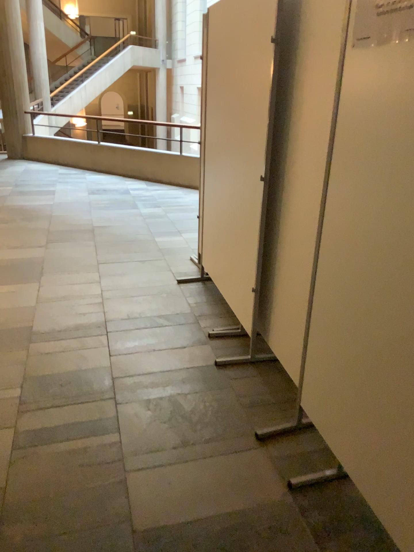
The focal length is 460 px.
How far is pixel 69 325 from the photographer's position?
296 centimetres

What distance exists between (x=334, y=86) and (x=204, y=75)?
5.46 ft

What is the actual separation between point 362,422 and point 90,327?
1896mm

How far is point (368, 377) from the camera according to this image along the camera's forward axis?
150 centimetres

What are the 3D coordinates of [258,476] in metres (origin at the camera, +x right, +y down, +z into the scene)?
(0.21, 0.82, 1.85)

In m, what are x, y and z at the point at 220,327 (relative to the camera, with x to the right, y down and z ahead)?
(0.08, 0.35, 2.97)

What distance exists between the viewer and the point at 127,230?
489 cm

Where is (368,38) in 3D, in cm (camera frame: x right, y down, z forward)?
(49, -72, 139)

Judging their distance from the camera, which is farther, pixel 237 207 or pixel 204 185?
pixel 204 185

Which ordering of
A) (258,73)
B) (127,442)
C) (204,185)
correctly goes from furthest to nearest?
(204,185)
(258,73)
(127,442)

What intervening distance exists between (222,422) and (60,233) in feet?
10.7

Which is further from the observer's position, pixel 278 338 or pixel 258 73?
pixel 278 338

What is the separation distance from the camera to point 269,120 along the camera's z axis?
84.8 inches

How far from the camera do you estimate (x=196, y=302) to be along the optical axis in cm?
333

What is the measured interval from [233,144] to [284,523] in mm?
1941

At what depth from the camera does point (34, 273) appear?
373 cm

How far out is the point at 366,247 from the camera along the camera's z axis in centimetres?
146

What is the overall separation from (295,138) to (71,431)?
165cm

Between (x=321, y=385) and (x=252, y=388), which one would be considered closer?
(x=321, y=385)

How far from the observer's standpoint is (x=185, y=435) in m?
2.06

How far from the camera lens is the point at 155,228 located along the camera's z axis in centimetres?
498

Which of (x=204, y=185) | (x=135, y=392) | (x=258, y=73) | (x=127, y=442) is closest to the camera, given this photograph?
(x=127, y=442)

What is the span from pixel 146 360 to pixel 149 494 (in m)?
0.94
